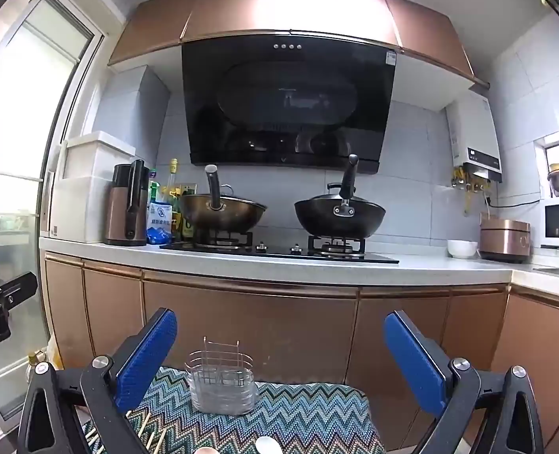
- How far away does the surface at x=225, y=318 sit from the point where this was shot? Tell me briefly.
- The surface at x=225, y=318 sits 56.3 centimetres from the camera.
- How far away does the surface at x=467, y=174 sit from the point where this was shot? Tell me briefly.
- The surface at x=467, y=174 sits 103.8 centimetres from the camera.
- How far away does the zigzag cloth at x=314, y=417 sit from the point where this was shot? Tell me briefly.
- The zigzag cloth at x=314, y=417 sits 40.8 centimetres from the camera.
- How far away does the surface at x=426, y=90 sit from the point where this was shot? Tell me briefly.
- The surface at x=426, y=90 sits 94.9 centimetres from the camera.
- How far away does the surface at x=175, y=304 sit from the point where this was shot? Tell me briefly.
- The surface at x=175, y=304 sits 56.8 centimetres from the camera.
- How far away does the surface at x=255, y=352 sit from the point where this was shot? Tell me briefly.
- The surface at x=255, y=352 sits 56.0 centimetres from the camera.
